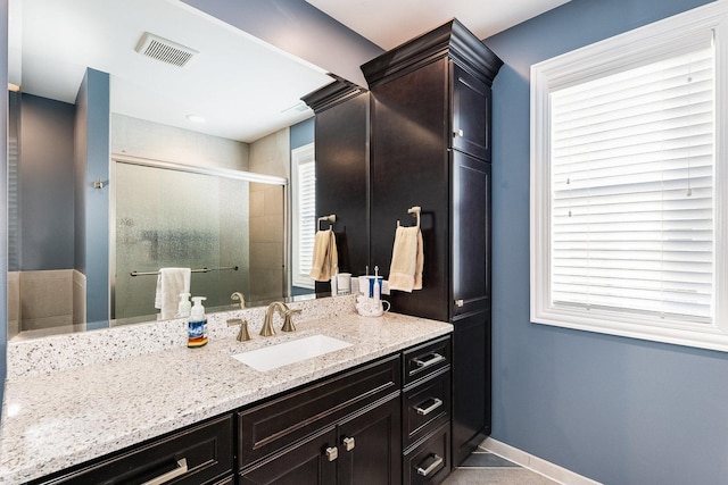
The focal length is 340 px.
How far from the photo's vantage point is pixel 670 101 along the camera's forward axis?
156 cm

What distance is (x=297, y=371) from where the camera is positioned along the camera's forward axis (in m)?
1.12

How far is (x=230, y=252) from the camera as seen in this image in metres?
1.63

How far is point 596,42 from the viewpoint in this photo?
1.74 m

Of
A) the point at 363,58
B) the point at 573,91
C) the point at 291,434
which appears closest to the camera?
the point at 291,434

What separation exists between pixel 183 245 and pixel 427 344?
120cm

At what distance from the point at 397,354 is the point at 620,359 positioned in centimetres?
115

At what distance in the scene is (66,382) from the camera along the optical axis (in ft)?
3.42

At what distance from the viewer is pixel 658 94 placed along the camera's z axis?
1.59 meters

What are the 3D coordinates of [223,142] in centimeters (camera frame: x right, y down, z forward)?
(-67, -48, 161)

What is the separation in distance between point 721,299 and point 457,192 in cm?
119

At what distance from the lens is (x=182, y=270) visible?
1.46 meters

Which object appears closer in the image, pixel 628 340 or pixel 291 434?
pixel 291 434

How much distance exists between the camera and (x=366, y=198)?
2141 mm

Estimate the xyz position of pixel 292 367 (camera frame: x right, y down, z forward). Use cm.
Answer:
(-24, 43, 116)

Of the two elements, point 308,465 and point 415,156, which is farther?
point 415,156

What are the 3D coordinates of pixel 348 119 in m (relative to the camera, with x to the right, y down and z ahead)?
(-0.10, -0.77, 2.12)

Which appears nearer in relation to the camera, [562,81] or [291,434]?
[291,434]

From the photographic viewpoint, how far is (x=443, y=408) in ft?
5.70

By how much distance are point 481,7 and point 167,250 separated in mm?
2043

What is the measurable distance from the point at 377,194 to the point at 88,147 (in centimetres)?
139

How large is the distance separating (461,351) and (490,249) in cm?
66

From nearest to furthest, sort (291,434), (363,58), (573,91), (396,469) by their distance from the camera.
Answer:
1. (291,434)
2. (396,469)
3. (573,91)
4. (363,58)
